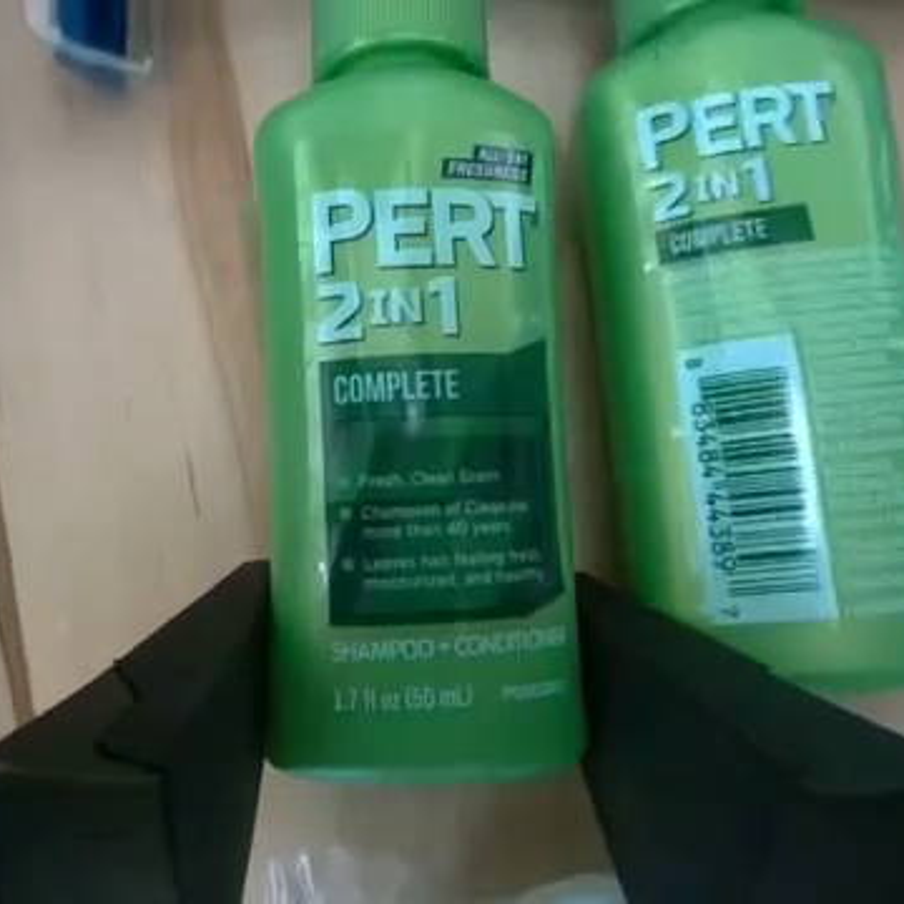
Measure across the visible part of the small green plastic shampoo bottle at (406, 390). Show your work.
Real size ~ 3.2 cm
Edge pixels: (269, 393), (558, 387)
Size in pixels = sqrt((558 - 269)**2 + (393 - 387)**2) = 289 px
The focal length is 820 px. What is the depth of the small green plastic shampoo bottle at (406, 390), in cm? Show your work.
Depth = focal length * real size / size in pixels = 820 * 3.2 / 289 = 9.1 cm
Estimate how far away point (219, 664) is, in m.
0.076
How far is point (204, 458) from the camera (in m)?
0.115
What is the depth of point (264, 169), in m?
0.096
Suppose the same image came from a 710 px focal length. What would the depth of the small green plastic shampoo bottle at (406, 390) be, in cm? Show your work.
Depth = focal length * real size / size in pixels = 710 * 3.2 / 289 = 7.9 cm
